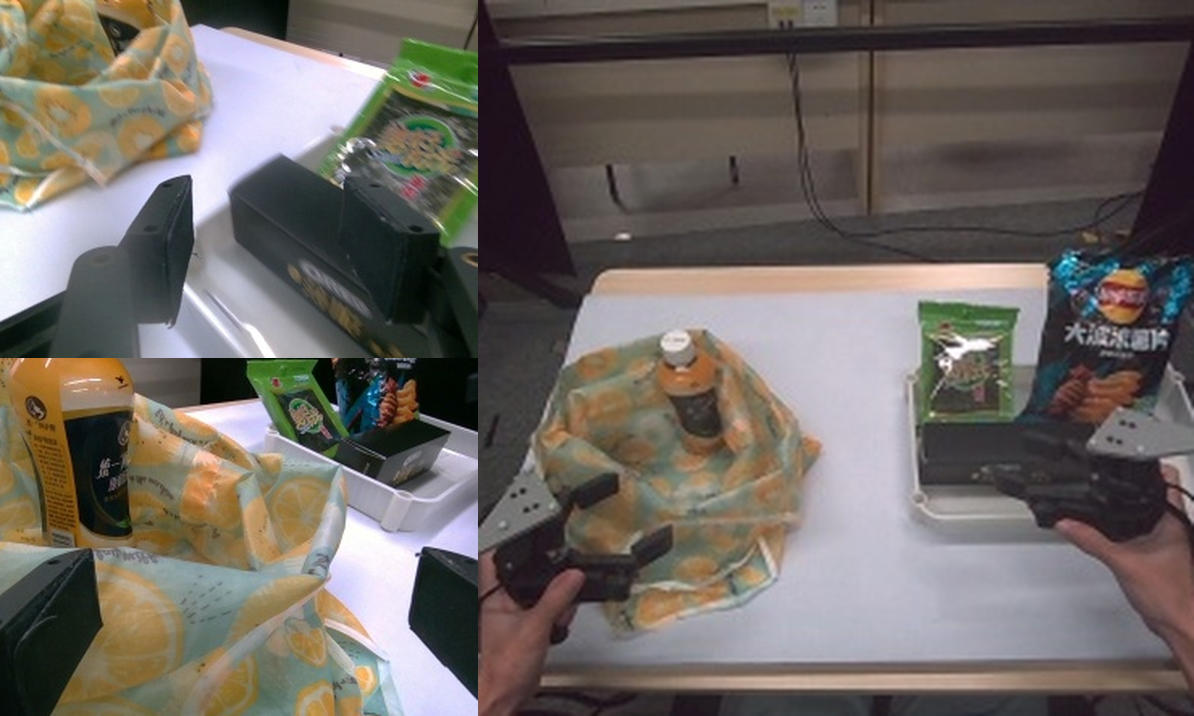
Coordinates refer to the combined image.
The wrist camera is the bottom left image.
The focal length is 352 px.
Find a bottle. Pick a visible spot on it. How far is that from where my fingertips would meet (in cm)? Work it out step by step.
Where the fingertips would meet: at (247, 564), depth ≈ 11.4 cm
Bottle: at (78, 444), depth ≈ 17.5 cm
Ahead = object depth - fingertip depth = 17.5 - 11.4 = 6.1 cm
Right of the fingertips ≈ -7.9 cm
Down from the fingertips ≈ -5.6 cm
Total distance = √(ahead² + right² + down²) = √(6.1² + (-7.9)² + (-5.6)²) = 11.4 cm
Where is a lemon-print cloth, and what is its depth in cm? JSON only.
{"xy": [199, 613], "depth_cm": 11.0}
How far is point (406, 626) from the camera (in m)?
0.237
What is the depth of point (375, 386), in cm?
45.2
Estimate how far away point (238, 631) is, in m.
0.114
